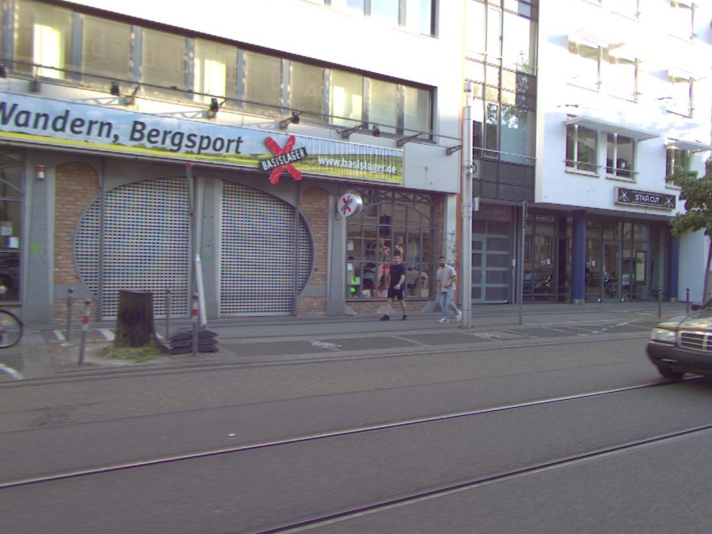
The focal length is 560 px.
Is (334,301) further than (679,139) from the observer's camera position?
No

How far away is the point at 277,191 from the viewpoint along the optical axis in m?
14.9

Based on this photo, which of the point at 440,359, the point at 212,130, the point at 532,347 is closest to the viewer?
the point at 440,359

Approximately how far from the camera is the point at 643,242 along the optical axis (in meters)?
28.1

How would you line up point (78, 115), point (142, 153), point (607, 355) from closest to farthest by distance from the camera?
point (607, 355)
point (78, 115)
point (142, 153)

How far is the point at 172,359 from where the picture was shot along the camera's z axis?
8.30 metres

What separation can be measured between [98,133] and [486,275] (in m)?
14.1

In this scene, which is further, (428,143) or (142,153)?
(428,143)

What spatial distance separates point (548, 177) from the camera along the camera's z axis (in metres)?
20.3

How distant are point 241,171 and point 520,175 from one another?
1033 centimetres

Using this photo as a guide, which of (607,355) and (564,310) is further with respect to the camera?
(564,310)

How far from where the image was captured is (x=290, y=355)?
357 inches

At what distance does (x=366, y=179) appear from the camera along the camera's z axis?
15938 millimetres

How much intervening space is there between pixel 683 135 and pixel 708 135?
1981 mm

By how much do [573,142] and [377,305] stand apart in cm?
1016

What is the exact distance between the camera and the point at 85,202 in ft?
40.9

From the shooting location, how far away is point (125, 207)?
13.0 metres

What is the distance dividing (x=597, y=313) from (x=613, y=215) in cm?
841

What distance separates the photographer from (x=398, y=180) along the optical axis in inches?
647

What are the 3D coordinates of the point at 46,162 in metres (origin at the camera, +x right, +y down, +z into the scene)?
(-6.70, -2.17, 11.87)

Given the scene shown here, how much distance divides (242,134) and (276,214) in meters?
2.34

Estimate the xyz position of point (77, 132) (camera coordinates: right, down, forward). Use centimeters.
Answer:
(-592, -273, 1169)

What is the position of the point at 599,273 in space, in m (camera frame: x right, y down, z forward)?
(10.21, 0.24, 24.26)
